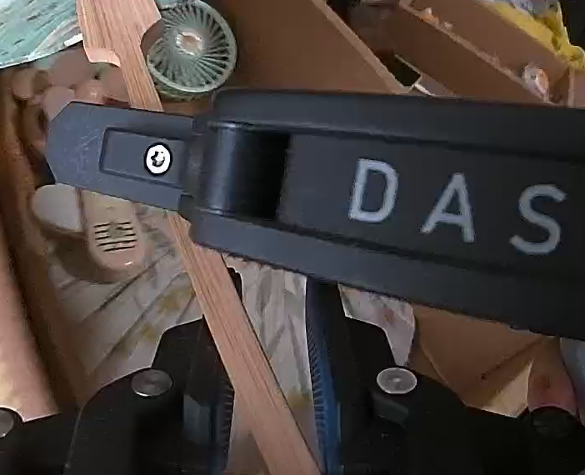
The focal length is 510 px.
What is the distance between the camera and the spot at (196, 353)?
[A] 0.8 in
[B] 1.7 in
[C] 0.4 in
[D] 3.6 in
[D]
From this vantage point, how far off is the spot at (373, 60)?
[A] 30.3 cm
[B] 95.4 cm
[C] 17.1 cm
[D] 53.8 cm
[A]
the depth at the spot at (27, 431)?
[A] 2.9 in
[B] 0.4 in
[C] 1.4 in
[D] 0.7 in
[A]
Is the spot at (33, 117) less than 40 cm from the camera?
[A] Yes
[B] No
[A]
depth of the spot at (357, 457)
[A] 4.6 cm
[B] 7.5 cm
[B]
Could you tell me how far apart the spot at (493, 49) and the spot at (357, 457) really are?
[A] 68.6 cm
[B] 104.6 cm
[B]
